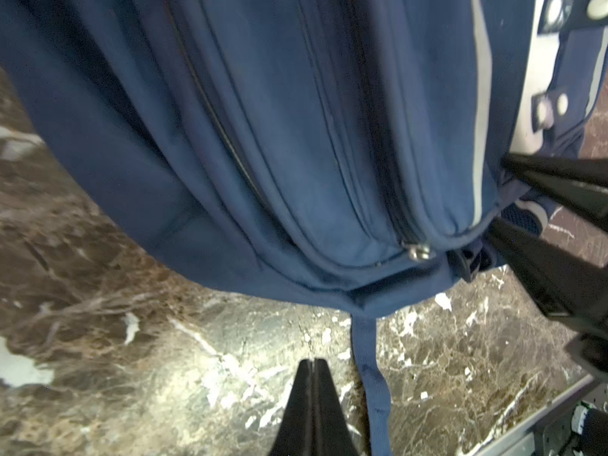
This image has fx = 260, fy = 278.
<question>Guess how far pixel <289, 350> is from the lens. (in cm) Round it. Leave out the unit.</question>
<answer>18</answer>
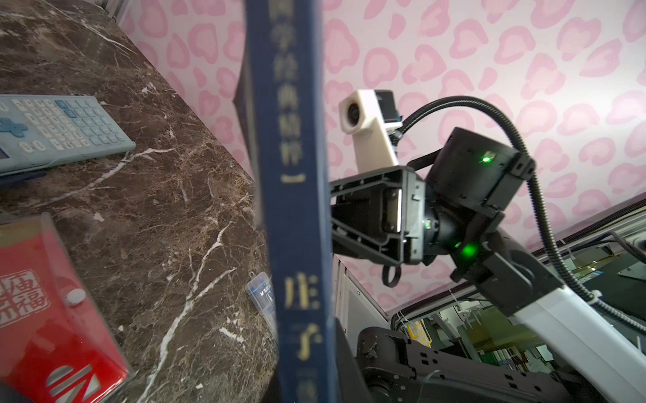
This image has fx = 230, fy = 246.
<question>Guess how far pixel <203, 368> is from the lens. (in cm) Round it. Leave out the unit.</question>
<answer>26</answer>
